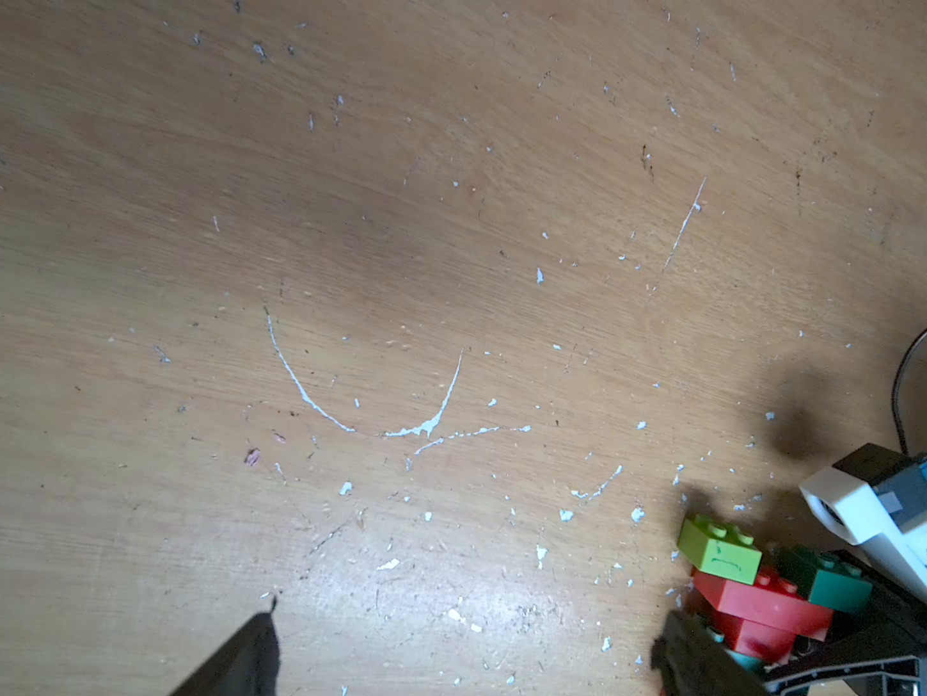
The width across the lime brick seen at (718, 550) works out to 0.030 meters.
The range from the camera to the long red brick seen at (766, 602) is 0.259 meters.
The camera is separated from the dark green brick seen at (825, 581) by 0.260 meters.
